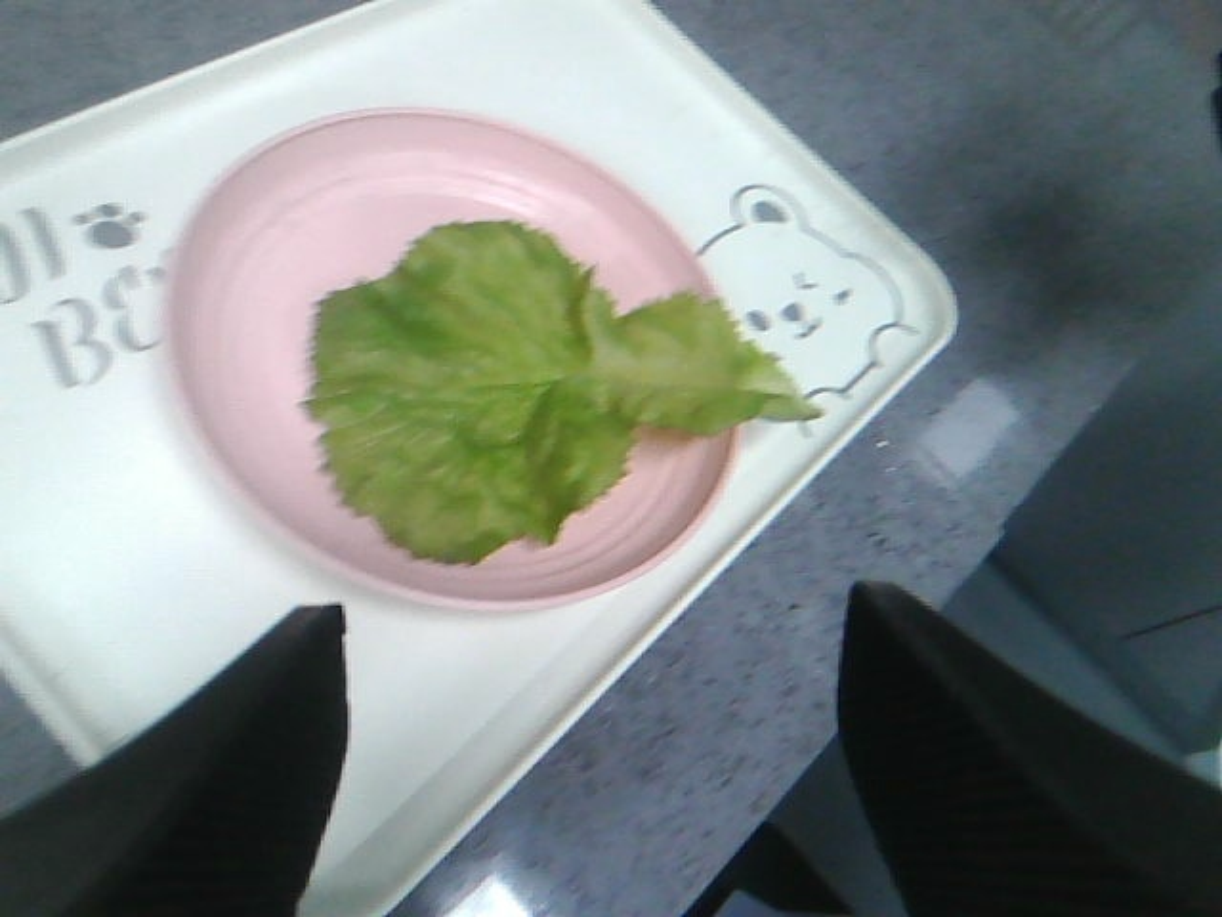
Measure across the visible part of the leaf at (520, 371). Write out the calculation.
True size ≈ 14.2 cm
Edge pixels: (326, 465), (690, 291)
Size in the image = sqrt((690 - 326)^2 + (465 - 291)^2) = 403 px
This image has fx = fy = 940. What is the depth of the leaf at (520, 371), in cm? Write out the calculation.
Depth = focal length * true size / size in the image = 940 * 14.2 / 403 = 33.1 cm
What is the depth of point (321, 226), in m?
0.354
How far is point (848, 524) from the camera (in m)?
0.365
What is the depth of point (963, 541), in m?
0.377
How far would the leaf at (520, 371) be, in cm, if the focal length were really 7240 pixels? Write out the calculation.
Depth = focal length * true size / size in the image = 7240 * 14.2 / 403 = 255.1 cm
